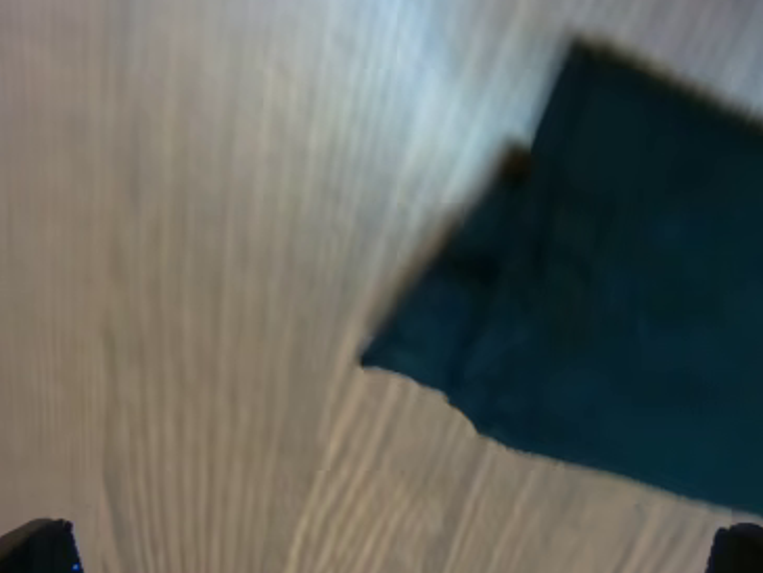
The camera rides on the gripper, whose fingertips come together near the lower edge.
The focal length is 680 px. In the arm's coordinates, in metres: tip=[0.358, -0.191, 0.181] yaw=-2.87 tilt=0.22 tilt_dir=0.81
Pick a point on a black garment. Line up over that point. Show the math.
Black garment: at (701, 314)
Spot straight below the gripper: (489, 148)
Offset right in the picture: about 0.078 m
Offset up in the picture: about -0.043 m
Picture right, in the arm's axes = (cos(yaw), sin(yaw)) = (cos(-2.87), sin(-2.87)) = (-0.963, -0.268)
Picture up, in the arm's axes = (-sin(yaw), cos(yaw)) = (0.268, -0.963)
Move = offset right * picture right + offset up * picture up = 0.078 * (-0.963, -0.268) + (-0.043) * (0.268, -0.963) = (-0.087, 0.021) m
Goal = tip + move = (0.358, -0.191) + (-0.087, 0.021) = (0.271, -0.170) m
Distance to move = sqrt((-0.087)^2 + 0.021^2) = 0.089 m
Lined up before the move (within 0.02 m)? 0.089 >= 0.02, so no
